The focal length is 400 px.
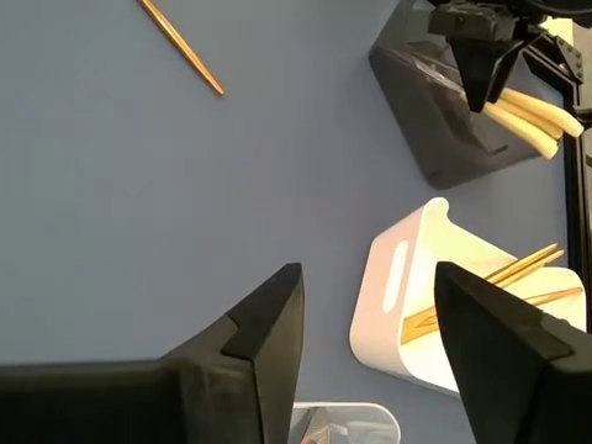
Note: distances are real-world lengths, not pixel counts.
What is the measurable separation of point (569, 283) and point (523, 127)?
15.6cm

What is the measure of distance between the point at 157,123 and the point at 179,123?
1.7 cm

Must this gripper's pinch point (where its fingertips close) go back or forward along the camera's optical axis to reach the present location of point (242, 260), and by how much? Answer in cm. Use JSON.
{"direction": "forward", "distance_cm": 21.2}

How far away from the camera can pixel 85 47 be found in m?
0.320

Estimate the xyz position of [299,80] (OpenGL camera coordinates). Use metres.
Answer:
(0.004, 0.137, -0.390)

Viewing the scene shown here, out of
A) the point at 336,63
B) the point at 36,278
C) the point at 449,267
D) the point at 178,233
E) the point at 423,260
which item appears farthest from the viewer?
the point at 336,63

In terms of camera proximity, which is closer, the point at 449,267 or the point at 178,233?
the point at 449,267

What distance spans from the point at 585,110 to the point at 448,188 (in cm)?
30.6

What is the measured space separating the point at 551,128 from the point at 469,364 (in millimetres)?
388

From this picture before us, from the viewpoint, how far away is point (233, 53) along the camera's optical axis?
37.0 centimetres

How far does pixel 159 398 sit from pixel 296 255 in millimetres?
301

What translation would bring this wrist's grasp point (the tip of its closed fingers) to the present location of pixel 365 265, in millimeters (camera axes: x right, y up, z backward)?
(43, -21, -252)

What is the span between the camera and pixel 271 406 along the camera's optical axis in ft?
0.246

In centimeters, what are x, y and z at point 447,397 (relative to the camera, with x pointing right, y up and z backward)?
(13.9, -16.2, -35.8)

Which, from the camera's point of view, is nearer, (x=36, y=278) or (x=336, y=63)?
(x=36, y=278)

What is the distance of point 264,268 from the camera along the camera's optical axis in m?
0.325

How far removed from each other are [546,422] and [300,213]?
0.978ft

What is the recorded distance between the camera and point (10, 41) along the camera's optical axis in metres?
0.301

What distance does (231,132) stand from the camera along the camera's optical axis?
0.347m

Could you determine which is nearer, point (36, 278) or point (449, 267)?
point (449, 267)

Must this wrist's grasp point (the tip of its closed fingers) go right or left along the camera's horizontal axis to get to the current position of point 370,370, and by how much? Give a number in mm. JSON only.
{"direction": "right", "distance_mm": 44}

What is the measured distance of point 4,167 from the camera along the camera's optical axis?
0.907 feet

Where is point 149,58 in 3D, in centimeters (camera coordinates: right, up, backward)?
(-11.8, 13.3, -33.8)

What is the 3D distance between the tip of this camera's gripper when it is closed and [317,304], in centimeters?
23.1

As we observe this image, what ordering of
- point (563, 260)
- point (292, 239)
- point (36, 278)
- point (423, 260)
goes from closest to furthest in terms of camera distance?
1. point (36, 278)
2. point (292, 239)
3. point (423, 260)
4. point (563, 260)

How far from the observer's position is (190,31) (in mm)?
360

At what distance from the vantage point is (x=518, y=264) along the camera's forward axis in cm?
35.6
